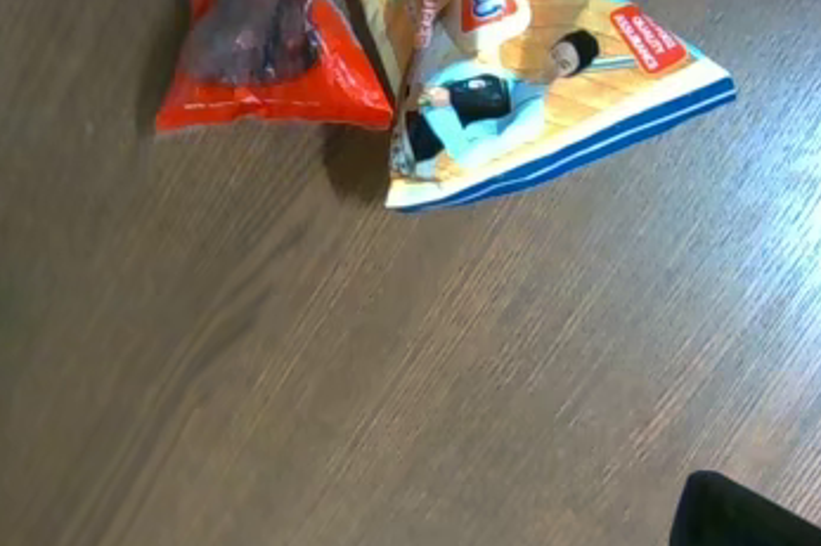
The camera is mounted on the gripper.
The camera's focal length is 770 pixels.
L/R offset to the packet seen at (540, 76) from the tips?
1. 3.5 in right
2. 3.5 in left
1
